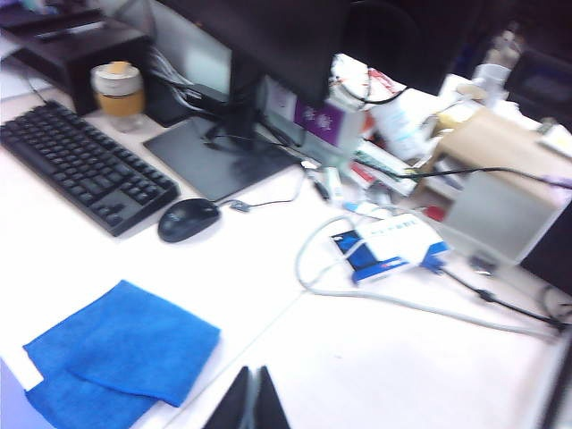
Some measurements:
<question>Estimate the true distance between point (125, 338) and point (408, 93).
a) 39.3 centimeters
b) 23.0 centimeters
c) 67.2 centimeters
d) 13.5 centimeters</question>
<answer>c) 67.2 centimeters</answer>
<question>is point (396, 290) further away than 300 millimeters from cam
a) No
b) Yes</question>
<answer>b) Yes</answer>
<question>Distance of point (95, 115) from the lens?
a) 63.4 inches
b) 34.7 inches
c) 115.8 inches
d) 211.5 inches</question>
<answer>b) 34.7 inches</answer>
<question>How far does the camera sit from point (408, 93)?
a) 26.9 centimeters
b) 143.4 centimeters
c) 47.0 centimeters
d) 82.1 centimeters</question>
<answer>d) 82.1 centimeters</answer>
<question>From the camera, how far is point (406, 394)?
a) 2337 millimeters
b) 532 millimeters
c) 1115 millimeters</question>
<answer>b) 532 millimeters</answer>
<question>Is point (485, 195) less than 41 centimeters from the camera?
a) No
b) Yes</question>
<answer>a) No</answer>
